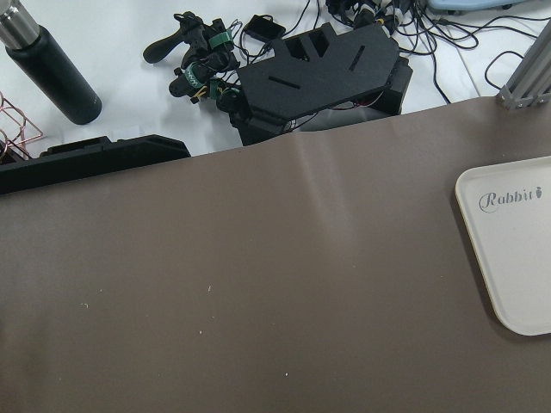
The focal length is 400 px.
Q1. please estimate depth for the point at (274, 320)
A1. About 0.503 m

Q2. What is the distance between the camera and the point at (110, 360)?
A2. About 0.500 m

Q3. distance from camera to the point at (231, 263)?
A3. About 0.535 m

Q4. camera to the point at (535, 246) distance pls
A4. About 0.510 m

